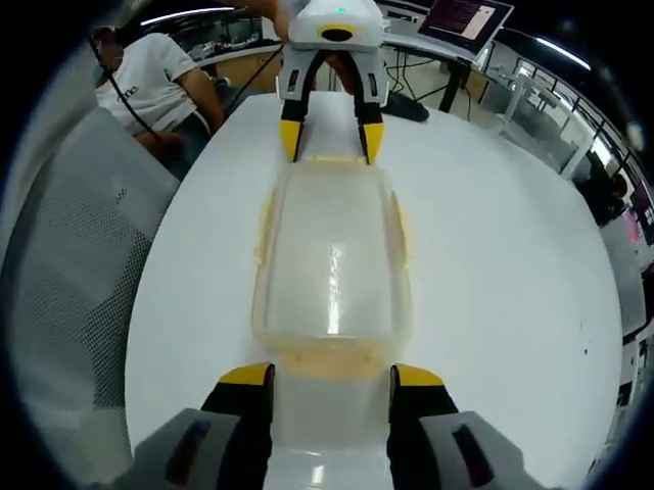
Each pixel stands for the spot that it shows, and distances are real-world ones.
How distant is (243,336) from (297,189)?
0.466 ft

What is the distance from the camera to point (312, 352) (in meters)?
0.14

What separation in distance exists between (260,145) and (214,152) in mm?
65

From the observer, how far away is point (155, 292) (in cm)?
14.7

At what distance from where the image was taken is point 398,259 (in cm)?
17.2

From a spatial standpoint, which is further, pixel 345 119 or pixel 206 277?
pixel 345 119

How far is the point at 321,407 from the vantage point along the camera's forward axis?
121 millimetres

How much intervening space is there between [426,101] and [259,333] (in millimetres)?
2771

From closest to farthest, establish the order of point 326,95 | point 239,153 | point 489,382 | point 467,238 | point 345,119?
point 489,382, point 467,238, point 239,153, point 345,119, point 326,95

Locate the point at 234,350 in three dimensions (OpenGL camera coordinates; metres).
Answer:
(-0.067, -0.066, -0.134)

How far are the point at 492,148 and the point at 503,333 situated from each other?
1.215ft

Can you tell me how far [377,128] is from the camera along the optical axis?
184 mm

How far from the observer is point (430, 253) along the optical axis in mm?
177

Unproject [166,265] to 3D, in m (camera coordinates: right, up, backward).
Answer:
(-0.151, -0.006, -0.159)

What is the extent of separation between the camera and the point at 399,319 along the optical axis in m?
0.15

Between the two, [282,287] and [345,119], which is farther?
[345,119]

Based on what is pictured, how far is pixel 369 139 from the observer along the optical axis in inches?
7.53

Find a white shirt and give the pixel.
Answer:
(154,82)
